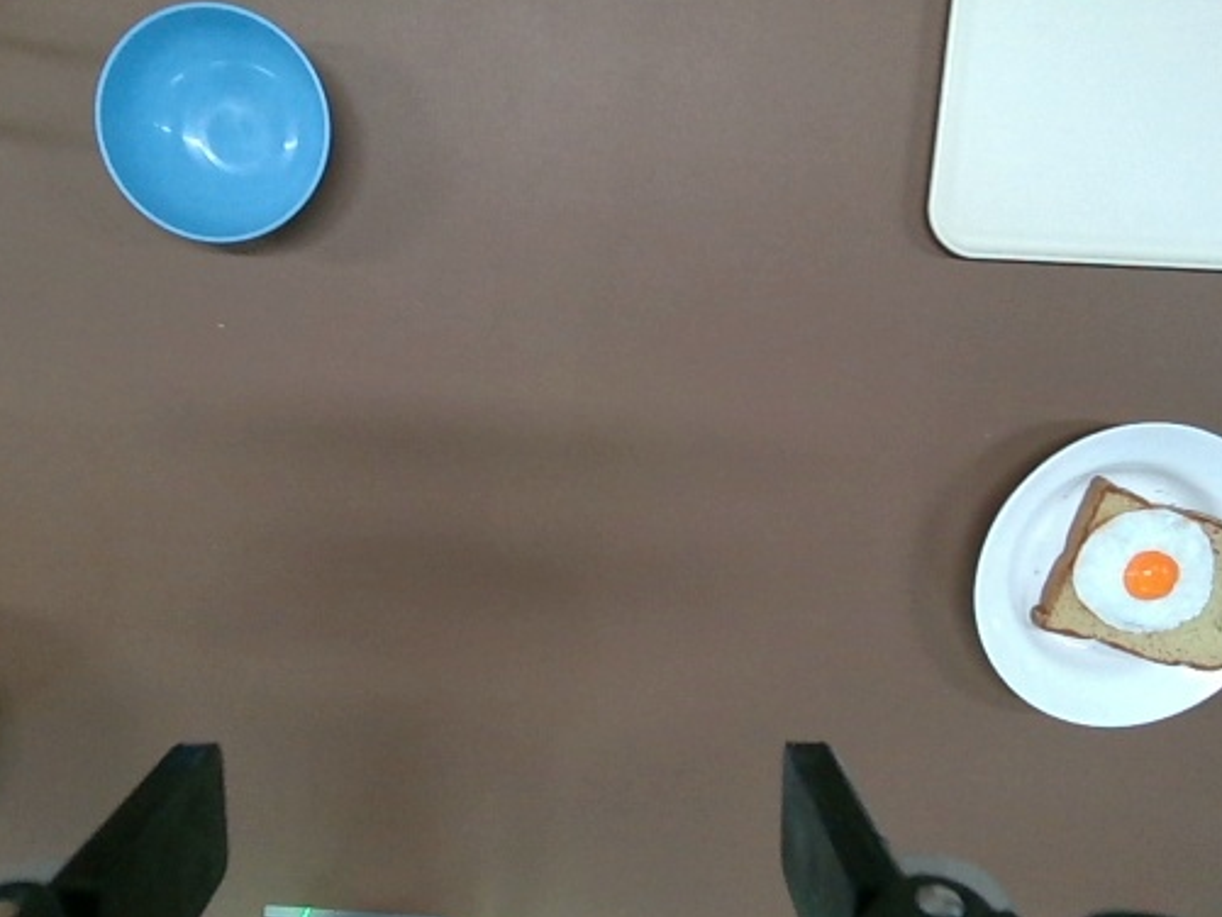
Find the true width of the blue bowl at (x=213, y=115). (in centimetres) 13.2 cm
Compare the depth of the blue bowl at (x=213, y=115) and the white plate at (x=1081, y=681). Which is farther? the white plate
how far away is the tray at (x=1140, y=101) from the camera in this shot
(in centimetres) 60.8 cm
